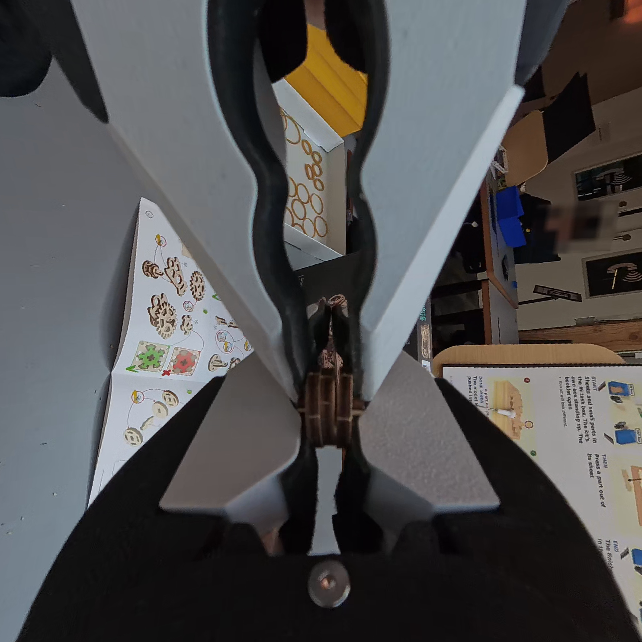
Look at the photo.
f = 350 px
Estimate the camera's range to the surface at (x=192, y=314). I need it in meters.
approx. 0.321 meters
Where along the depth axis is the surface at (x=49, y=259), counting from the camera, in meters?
approx. 0.255 meters
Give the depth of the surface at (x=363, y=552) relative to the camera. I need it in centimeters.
approx. 7.9 centimeters
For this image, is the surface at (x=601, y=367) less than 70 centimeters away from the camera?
yes
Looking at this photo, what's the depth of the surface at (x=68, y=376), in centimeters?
approx. 25.2 centimeters
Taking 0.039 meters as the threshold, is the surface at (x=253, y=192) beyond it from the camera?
yes
